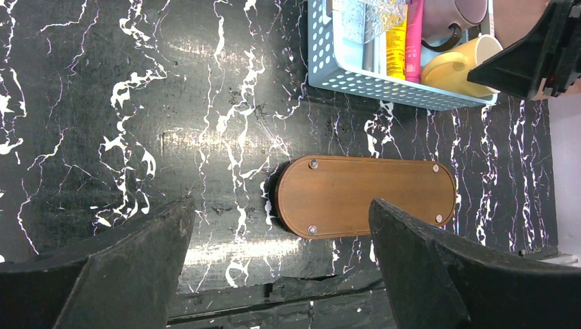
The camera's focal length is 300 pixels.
How far from the camera would you say the spot at pixel (27, 133) is (cm)? Round it. Answer in JSON.
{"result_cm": 26}
the depth at the spot at pixel (477, 31) (cm)? Round it. Answer in JSON.
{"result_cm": 50}
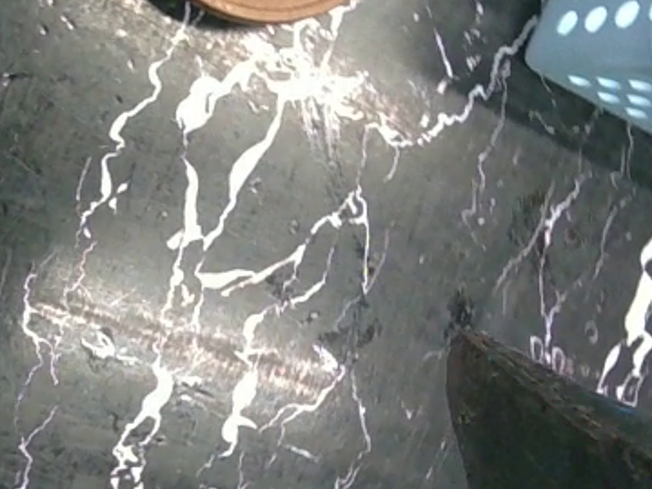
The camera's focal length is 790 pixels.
How far from the camera would you say the spot at pixel (260, 124) is (cm)? Round it. Answer in JSON.
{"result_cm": 29}
the depth at the spot at pixel (326, 229) (cm)? Round it. Answer in JSON.
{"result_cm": 30}
